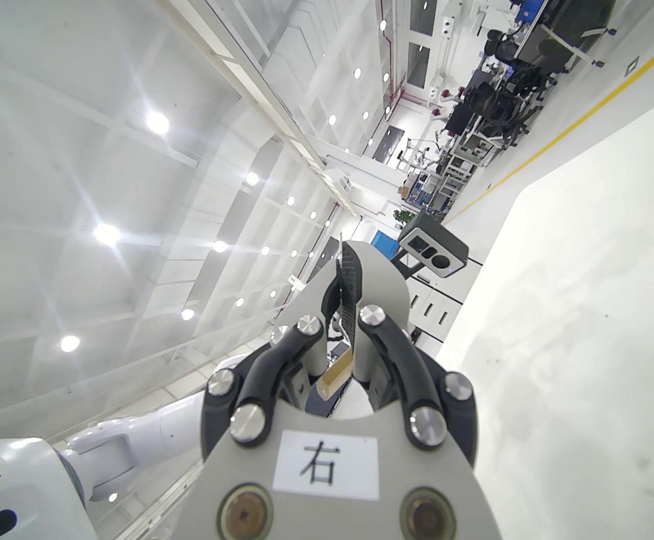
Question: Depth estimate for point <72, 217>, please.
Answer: ~222.6 centimeters

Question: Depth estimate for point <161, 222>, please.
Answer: ~305.8 centimeters

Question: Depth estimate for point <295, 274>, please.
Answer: ~668.9 centimeters

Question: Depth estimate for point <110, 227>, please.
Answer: ~256.9 centimeters

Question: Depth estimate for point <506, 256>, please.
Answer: ~44.8 centimeters

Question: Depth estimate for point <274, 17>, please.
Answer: ~290.1 centimeters

